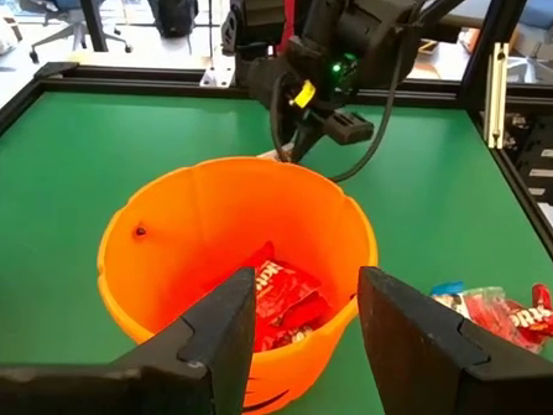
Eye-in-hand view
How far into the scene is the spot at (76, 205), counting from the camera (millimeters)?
Maybe 471 mm.
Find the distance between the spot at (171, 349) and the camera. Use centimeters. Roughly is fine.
It's 6 cm away.
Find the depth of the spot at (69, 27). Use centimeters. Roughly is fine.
Somewhere near 265 cm.
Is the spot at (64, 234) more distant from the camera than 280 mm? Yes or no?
yes
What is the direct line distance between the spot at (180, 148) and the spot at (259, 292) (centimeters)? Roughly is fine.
It comes to 31 cm.
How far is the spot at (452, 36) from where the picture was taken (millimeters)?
I'd say 850 mm.
